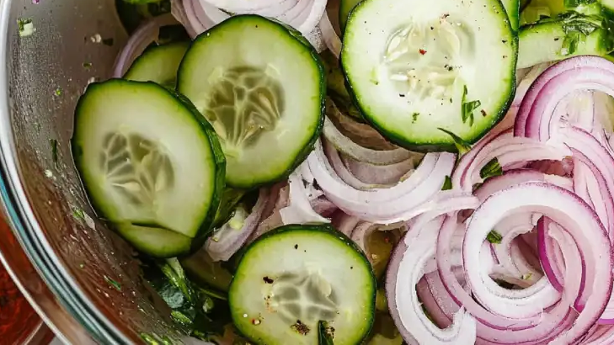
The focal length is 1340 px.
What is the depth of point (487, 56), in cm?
33.4
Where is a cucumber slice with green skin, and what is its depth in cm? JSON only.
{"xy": [430, 57], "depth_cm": 33.9}
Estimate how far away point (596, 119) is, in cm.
35.6
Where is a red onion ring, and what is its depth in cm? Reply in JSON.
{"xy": [595, 82], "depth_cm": 34.8}
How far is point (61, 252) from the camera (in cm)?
33.9
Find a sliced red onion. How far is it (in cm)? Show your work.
Position in the image: (384, 197)
Endpoints: (323, 191), (440, 188)
Span in the image = sqrt((440 - 323)^2 + (191 - 188)^2) = 117 px
Physical span ≈ 3.0 cm
Distance = focal length * physical span / span in the image = 1340 * 3.0 / 117 = 34.4 cm
